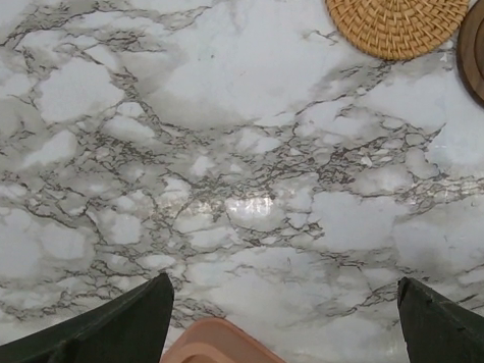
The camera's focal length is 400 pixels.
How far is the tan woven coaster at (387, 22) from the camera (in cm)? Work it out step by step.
Real span ~ 8.1 cm
Opposite edges: (335, 23), (459, 23)
Apparent span = 459 - 335 = 124 px
Distance = focal length * real span / apparent span = 400 * 8.1 / 124 = 26.1 cm
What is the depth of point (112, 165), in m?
0.272
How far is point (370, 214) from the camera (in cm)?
27.3
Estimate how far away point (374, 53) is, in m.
0.261
